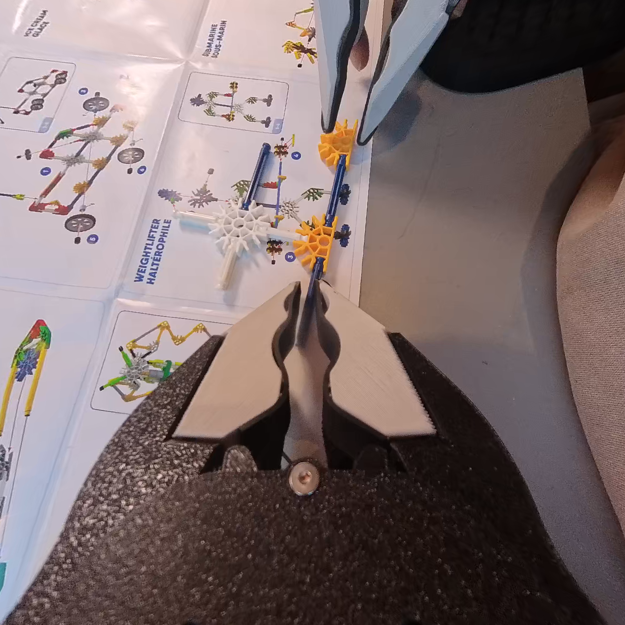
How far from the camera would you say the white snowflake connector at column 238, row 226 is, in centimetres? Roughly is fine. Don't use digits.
seventeen centimetres
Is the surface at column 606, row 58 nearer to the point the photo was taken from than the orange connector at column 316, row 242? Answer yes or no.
no
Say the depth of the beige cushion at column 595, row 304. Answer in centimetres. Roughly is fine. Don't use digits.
thirteen centimetres
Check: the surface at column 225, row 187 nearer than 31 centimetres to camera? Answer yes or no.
yes
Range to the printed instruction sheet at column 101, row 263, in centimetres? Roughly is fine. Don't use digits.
sixteen centimetres
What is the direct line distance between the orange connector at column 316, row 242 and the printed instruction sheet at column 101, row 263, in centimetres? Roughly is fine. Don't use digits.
thirteen centimetres
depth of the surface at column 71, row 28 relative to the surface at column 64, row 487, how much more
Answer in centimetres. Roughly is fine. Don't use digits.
eight centimetres
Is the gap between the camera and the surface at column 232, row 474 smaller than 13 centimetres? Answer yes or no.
yes
